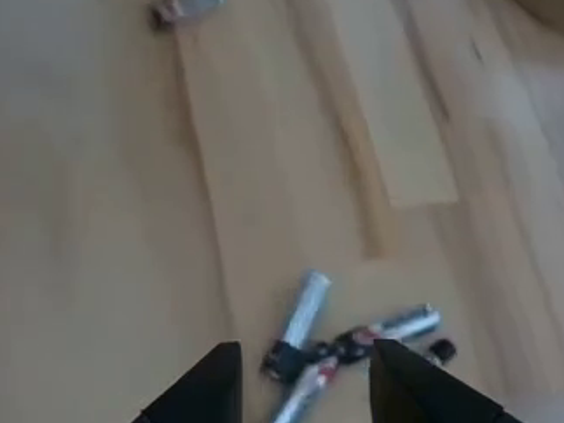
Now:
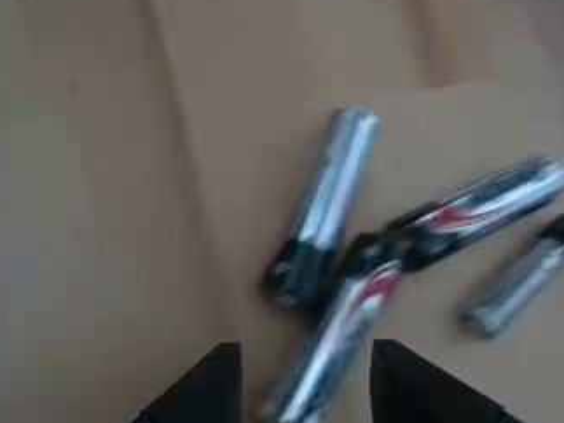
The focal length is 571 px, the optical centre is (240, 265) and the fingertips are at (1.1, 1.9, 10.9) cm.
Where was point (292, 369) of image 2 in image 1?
[275, 413]
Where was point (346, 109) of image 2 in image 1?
[313, 270]
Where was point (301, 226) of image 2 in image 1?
[284, 335]
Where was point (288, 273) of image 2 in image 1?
[276, 360]
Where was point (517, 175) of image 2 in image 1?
[412, 313]
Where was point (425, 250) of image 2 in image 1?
[353, 353]
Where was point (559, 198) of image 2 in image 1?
[438, 329]
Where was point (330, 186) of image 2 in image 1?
[302, 314]
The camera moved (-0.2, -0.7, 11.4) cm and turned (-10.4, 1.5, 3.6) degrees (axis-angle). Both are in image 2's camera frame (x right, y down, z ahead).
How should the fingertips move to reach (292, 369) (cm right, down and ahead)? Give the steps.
Same point in image 1: (275, 413)
Lens distortion: small
With the camera's turn undone = (275, 413) rotated by (10.4, -1.5, -3.6) degrees = (265, 304)
Shift in y = 304 - 369 = -65 px
Pixels from centre = 304 - 265 = 39 px
Depth = (focal length * move down - pixels from centre * move ahead) / shift = (571 * (-0.7) - 39 * 11.4) / (-65) = (-399.7 - 444.6) / (-65) = -844.3 / (-65) = 13.0 cm
Right of the camera = (x - centre x) * depth / focal length = (292 - 240) * 13.0 / 571 = 1.2 cm
Down from the camera = (y - centre y) * depth / focal length = (369 - 265) * 13.0 / 571 = 2.4 cm
Offset = (right, down, depth) - fingertips = (1.2, 2.4, 13.0) - (1.1, 1.9, 10.9) = (0.1, 0.5, 2.1) cm
Between the fingers? no
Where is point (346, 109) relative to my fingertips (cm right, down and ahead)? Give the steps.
Same point in image 1: (313, 270)
Lens distortion: small
With the camera's turn undone = (313, 270) rotated by (10.4, -1.5, -3.6) degrees = (296, 161)
Shift in y = 161 - 109 = 52 px
Pixels from centre = 161 - 265 = -104 px
Depth = (focal length * move down - pixels from centre * move ahead) / shift = (571 * (-0.7) - (-104) * 11.4) / 52 = (-399.7 - (-1185.6)) / 52 = 785.9 / 52 = 15.1 cm
Right of the camera = (x - centre x) * depth / focal length = (346 - 240) * 15.1 / 571 = 2.8 cm
Down from the camera = (y - centre y) * depth / focal length = (109 - 265) * 15.1 / 571 = -4.1 cm
Offset = (right, down, depth) - fingertips = (2.8, -4.1, 15.1) - (1.1, 1.9, 10.9) = (1.7, -6.0, 4.2) cm
Between the fingers? no
